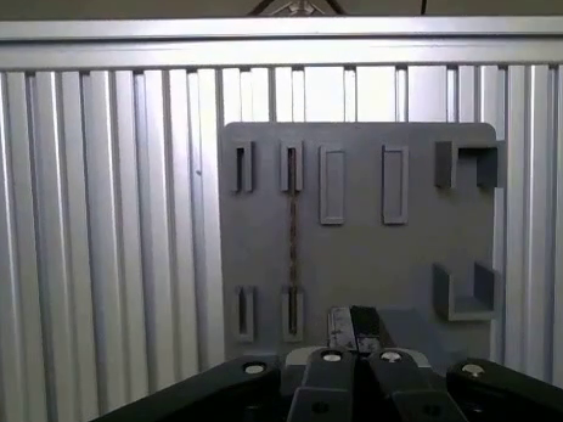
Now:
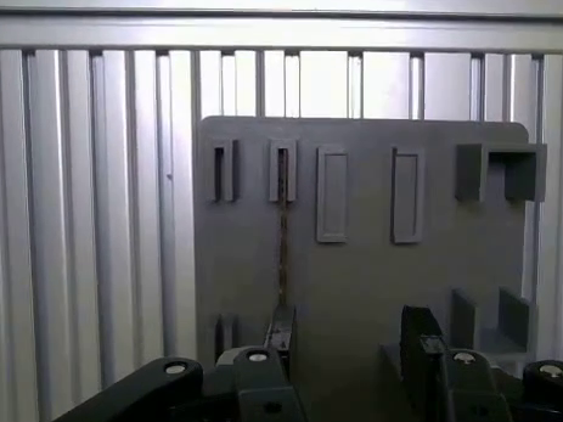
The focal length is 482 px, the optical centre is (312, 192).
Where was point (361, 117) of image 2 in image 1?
[356, 120]
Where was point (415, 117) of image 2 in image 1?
[401, 117]
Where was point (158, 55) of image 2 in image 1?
[188, 72]
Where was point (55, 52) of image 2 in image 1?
[105, 72]
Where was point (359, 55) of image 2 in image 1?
[353, 69]
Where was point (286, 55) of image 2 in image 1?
[293, 70]
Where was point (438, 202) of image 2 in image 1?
[420, 189]
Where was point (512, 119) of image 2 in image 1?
[482, 119]
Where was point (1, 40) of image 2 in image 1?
[62, 64]
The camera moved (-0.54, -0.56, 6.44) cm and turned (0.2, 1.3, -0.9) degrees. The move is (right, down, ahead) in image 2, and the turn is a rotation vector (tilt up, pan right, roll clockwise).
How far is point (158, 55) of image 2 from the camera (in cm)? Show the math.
In image 1: (188, 72)
Lens distortion: small
With the camera's turn undone = (188, 72) rotated by (-0.2, -1.3, 0.9) degrees = (178, 71)
Parallax in x = 178 − 158 = 20 px
Pixels from centre = 178 − 312 = -134 px
Depth = (focal length × move right − pixels from centre × move ahead) ÷ parallax = (482 × (-0.54) − (-134) × 6.44) ÷ 20 = (-260.28 − (-862.96)) ÷ 20 = 602.68 ÷ 20 = 30.1 cm
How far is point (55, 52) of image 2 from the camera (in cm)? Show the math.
In image 1: (105, 72)
Lens distortion: small
With the camera's turn undone = (105, 72) rotated by (-0.2, -1.3, 0.9) degrees = (94, 69)
Parallax in x = 94 − 55 = 39 px
Pixels from centre = 94 − 312 = -218 px
Depth = (focal length × move right − pixels from centre × move ahead) ÷ parallax = (482 × (-0.54) − (-218) × 6.44) ÷ 39 = (-260.28 − (-1403.92)) ÷ 39 = 1143.64 ÷ 39 = 29.3 cm
